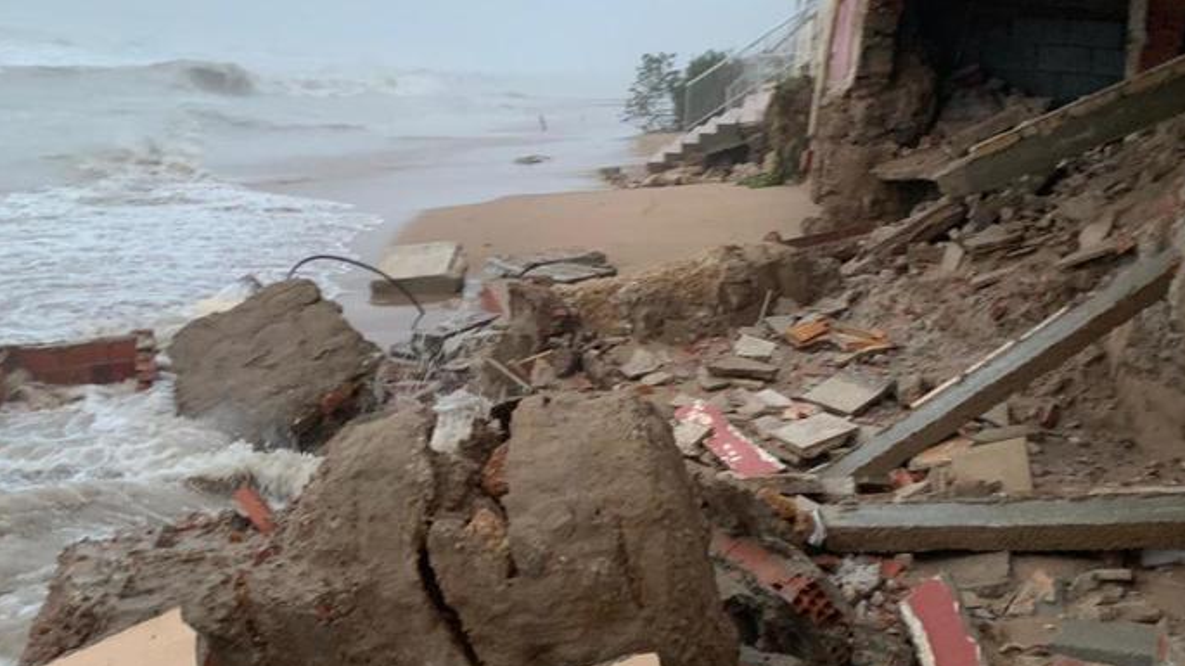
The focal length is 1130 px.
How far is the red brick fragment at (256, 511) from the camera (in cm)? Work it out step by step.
Opposite edges: (236, 488), (273, 529)
True span ≈ 25.8 cm
Span in the image = √((273 − 236)² + (529 − 488)²) = 55 px
Distance = focal length × true span / span in the image = 1130 × 25.8 / 55 = 530.1 cm
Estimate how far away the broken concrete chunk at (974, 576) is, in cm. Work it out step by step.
Opposite edges: (936, 573), (1012, 569)
True span ≈ 29.5 cm
Span in the image = √((1012 − 936)² + (573 − 569)²) = 76 px
Distance = focal length × true span / span in the image = 1130 × 29.5 / 76 = 438.6 cm
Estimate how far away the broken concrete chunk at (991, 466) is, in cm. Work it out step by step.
Opposite edges: (949, 467), (1031, 467)
True span ≈ 37.6 cm
Span in the image = 1031 − 949 = 82 px
Distance = focal length × true span / span in the image = 1130 × 37.6 / 82 = 518.1 cm
